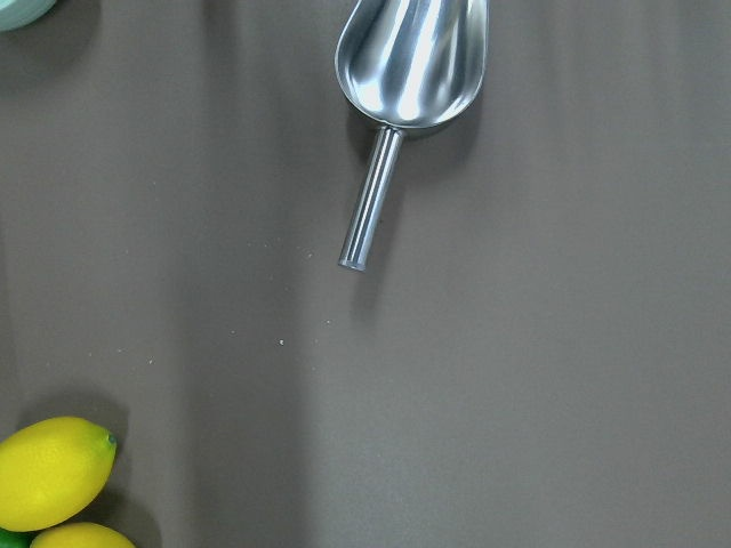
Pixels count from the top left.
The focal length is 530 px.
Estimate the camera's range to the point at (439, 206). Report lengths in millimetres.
Approximately 389 millimetres
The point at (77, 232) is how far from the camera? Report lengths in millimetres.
Approximately 395 millimetres
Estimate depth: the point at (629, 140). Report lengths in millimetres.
Approximately 386 millimetres
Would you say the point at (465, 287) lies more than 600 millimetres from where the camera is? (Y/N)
N
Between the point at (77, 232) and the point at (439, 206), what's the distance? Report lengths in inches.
Approximately 10.7 inches
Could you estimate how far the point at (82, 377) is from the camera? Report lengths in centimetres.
Approximately 39.4 centimetres
